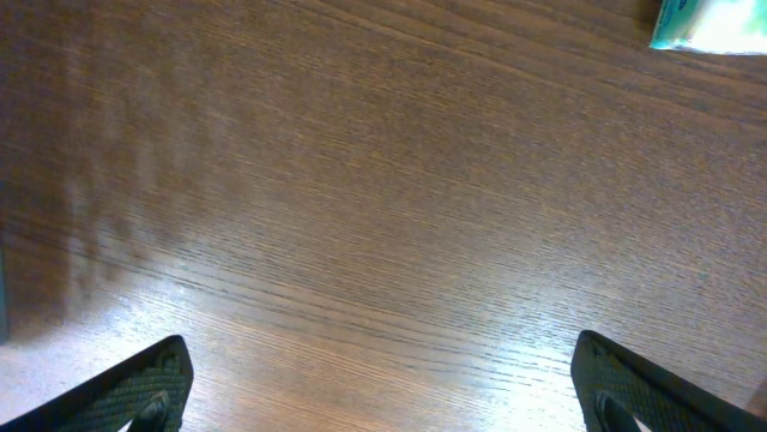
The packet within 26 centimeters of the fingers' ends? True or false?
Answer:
True
